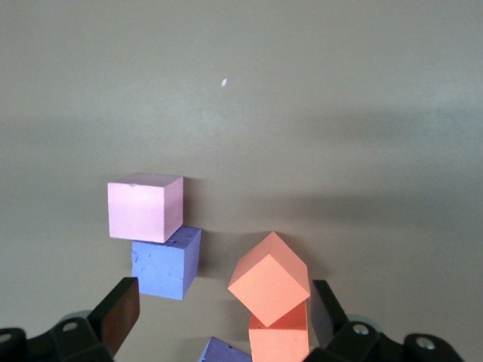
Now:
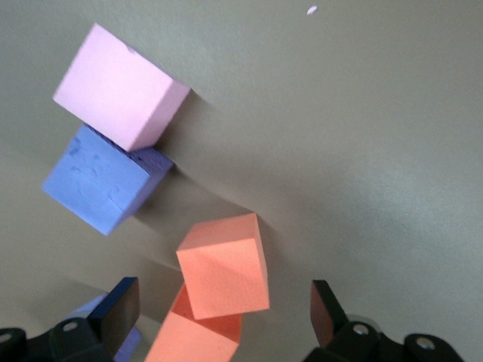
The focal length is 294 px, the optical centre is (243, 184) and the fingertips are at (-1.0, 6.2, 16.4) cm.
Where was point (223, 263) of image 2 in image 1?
[260, 280]
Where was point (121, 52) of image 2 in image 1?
[128, 189]
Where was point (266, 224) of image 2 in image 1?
[286, 234]
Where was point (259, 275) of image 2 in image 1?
[288, 276]
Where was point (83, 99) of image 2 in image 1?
[124, 227]
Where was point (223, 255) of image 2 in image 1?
[257, 274]
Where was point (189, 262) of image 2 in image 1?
[239, 290]
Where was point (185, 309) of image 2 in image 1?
[257, 323]
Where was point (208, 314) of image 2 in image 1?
[273, 319]
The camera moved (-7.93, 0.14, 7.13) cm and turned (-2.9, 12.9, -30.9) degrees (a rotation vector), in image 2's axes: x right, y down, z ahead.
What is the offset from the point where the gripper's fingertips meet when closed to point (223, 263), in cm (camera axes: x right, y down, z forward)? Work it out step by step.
Match in image 1: (260, 280)
Lens distortion: small
Corrected for the turn = (260, 280) rotated by (2.9, -12.9, 30.9) degrees = (148, 244)
Disparity in x = 148 - 223 = -75 px
Pixels from centre = 148 - 243 = -95 px
Depth = (focal length × move right - pixels from centre × move ahead) / disparity = (294 × (-7.93) - (-95) × 7.13) / (-75) = (-2331.42 - (-677.35)) / (-75) = -1654.07 / (-75) = 22.1 cm
Right of the camera = (x - centre x) × depth / focal length = (223 - 243) × 22.1 / 294 = -1.5 cm
Down from the camera = (y - centre y) × depth / focal length = (263 - 184) × 22.1 / 294 = 5.9 cm
Offset = (right, down, depth) - fingertips = (-1.5, 5.9, 22.1) - (-1.0, 6.2, 16.4) = (-0.5, -0.3, 5.7) cm
Between the fingers? no
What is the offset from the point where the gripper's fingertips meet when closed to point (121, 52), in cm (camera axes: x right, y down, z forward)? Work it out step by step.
Match in image 1: (128, 189)
Lens distortion: small
Corrected for the turn = (128, 189) rotated by (2.9, -12.9, 30.9) degrees = (66, 88)
Disparity in x = 66 - 121 = -55 px
Pixels from centre = 66 - 243 = -177 px
Depth = (focal length × move right - pixels from centre × move ahead) / disparity = (294 × (-7.93) - (-177) × 7.13) / (-55) = (-2331.42 - (-1262.01)) / (-55) = -1069.41 / (-55) = 19.4 cm
Right of the camera ≈ -8.2 cm
Down from the camera ≈ -8.9 cm
Offset = (right, down, depth) - fingertips = (-8.2, -8.9, 19.4) - (-1.0, 6.2, 16.4) = (-7.2, -15.1, 3.0) cm
Between the fingers? no
